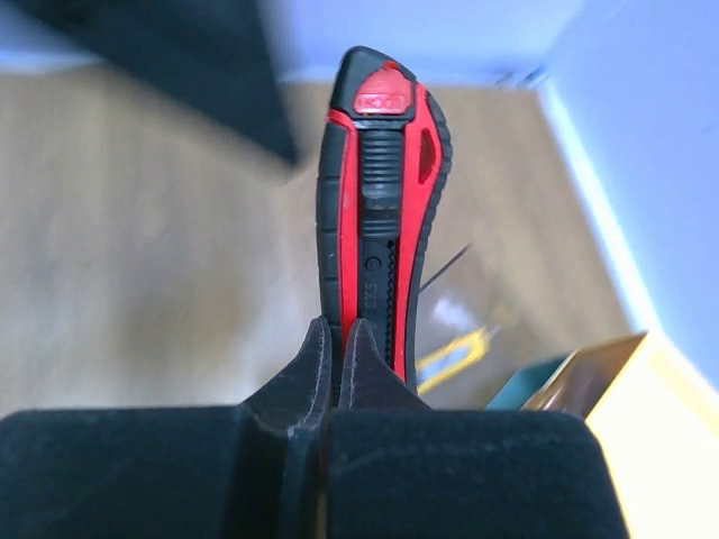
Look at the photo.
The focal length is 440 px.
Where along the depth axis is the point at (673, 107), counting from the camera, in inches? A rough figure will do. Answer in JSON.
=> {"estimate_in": 17}
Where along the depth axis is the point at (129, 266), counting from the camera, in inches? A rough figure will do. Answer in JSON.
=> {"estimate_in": 14}
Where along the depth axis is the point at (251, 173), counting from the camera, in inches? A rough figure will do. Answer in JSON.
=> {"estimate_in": 16}
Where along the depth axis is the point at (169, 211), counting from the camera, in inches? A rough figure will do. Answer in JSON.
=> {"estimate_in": 15}
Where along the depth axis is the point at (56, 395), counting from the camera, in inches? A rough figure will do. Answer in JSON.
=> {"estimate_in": 12}
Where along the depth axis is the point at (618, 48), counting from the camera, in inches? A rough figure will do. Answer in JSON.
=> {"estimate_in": 19}
